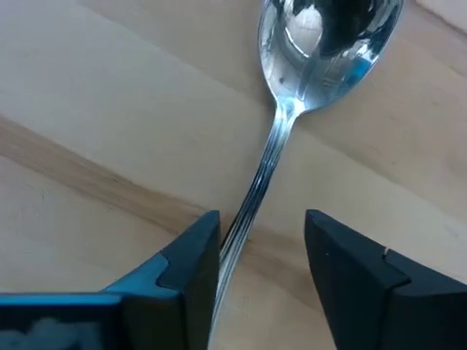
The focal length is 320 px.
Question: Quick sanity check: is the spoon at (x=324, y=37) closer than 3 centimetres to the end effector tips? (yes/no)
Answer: No

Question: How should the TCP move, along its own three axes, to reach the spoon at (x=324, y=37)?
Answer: Right: 1.5 centimetres, up: 6.1 centimetres and forward: 0.9 centimetres

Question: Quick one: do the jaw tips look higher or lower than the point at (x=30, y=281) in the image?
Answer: Higher

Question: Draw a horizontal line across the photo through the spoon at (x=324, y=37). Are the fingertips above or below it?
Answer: Below

